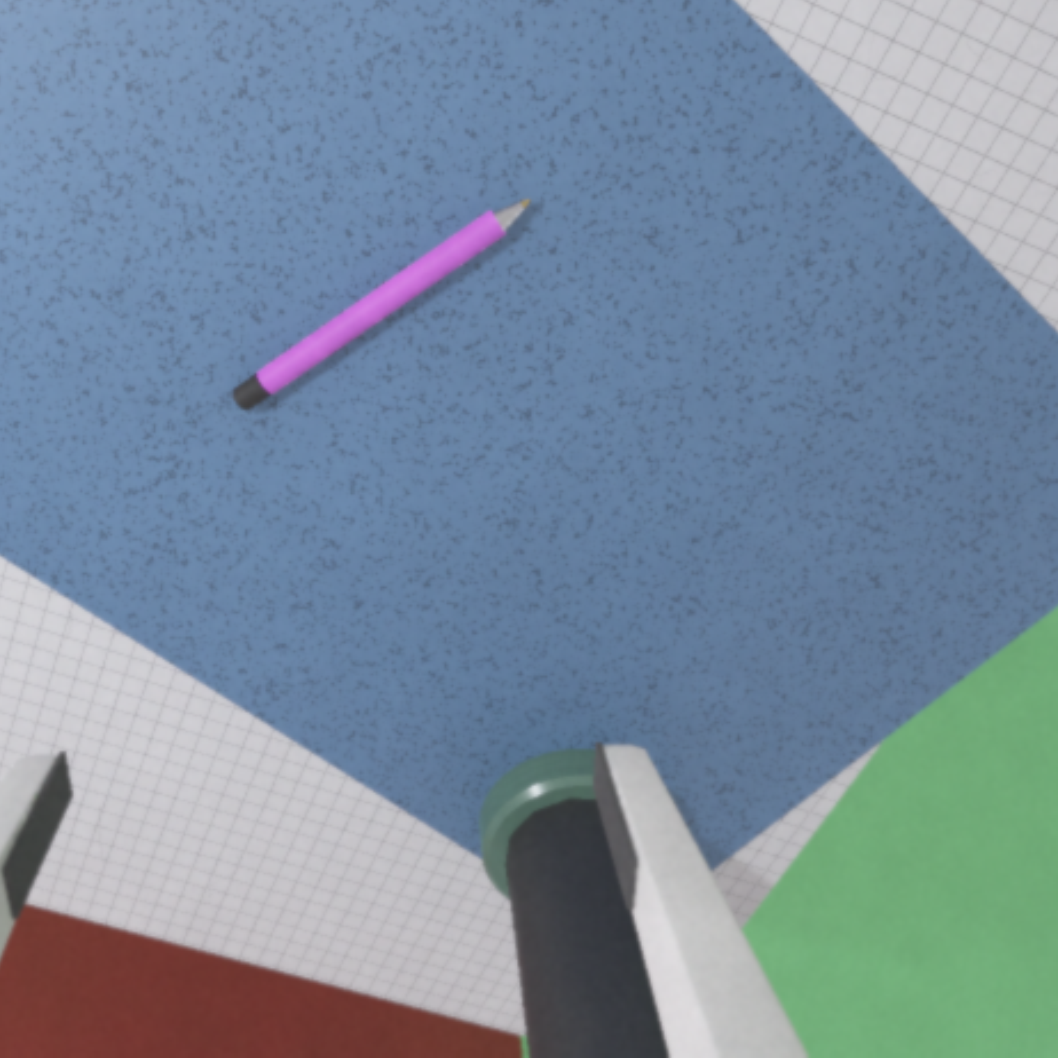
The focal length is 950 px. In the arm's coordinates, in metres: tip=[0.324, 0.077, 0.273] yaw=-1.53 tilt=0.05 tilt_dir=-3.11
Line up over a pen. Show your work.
Pen: pixel (376, 305)
Going straight down, the gripper lands at: (371, 284)
Gap right in the picture ≈ 0.002 m
Gap up in the picture ≈ -0.005 m
Picture right, in the arm's axes = (cos(yaw), sin(yaw)) = (cos(-1.53), sin(-1.53)) = (0.041, -0.999)
Picture up, in the arm's axes = (-sin(yaw), cos(yaw)) = (0.999, 0.041)
Move = gap right × picture right + gap up × picture up = 0.002 × (0.041, -0.999) + (-0.005) × (0.999, 0.041) = (-0.005, -0.002) m
Goal = tip + move = (0.324, 0.077) + (-0.005, -0.002) = (0.319, 0.075) m
Distance to move = √((-0.005)² + (-0.002)²) = 0.005 m
Lined up before moving (within 0.02 m)? 0.005 < 0.02, so yes
